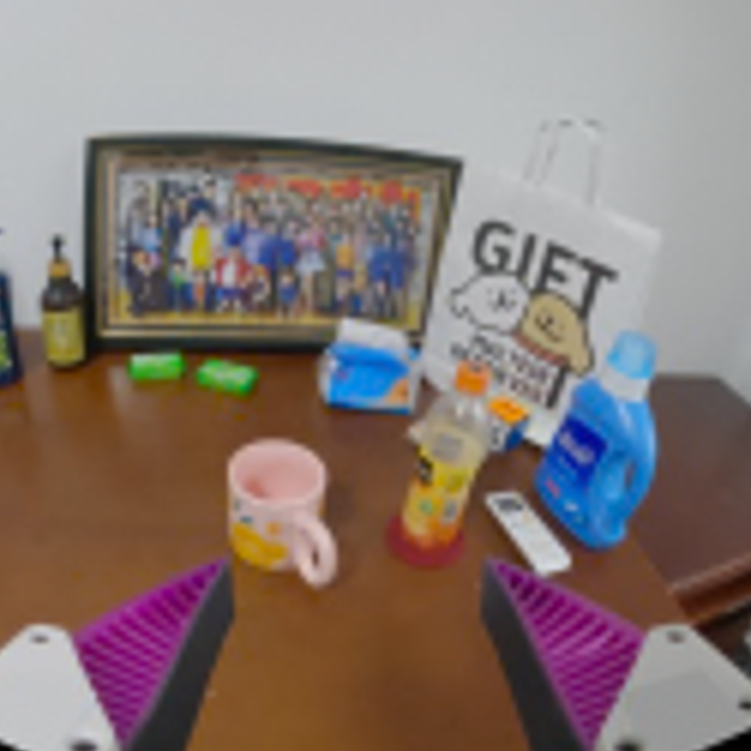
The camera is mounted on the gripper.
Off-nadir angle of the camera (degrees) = 61°
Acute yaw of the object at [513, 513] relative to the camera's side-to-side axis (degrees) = 70°
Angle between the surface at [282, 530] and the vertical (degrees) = 2°
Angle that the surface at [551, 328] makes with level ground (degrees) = 89°
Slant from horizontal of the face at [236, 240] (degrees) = 79°
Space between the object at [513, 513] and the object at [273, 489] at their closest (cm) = 20.8 centimeters
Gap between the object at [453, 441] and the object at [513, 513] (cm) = 6.7 centimeters
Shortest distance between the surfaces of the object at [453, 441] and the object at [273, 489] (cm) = 7.6 centimeters
